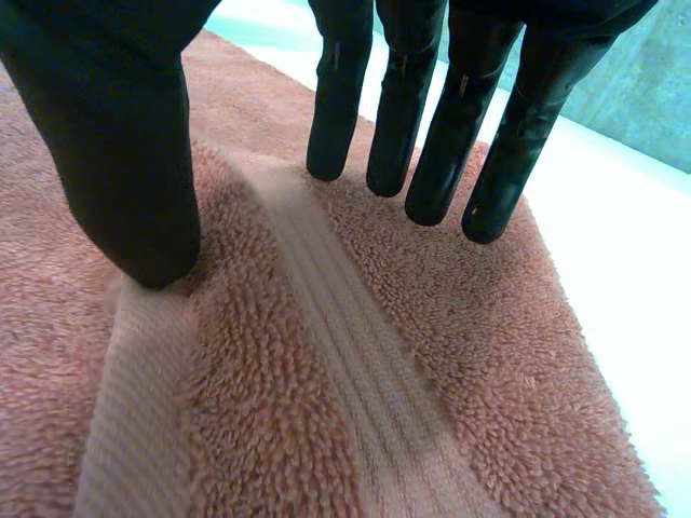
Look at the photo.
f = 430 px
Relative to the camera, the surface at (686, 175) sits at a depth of 516 mm.
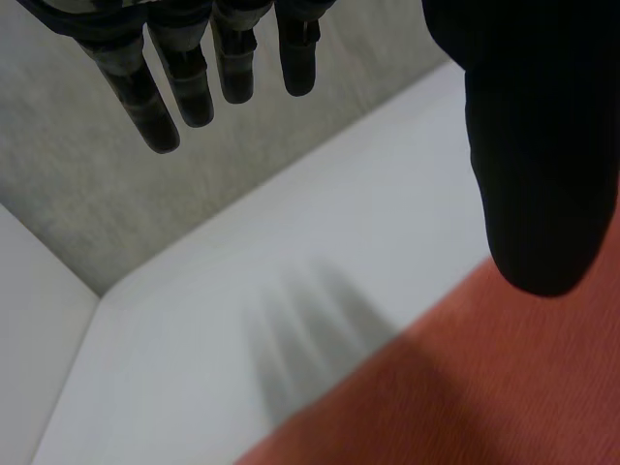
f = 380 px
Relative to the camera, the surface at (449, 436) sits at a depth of 168 mm.
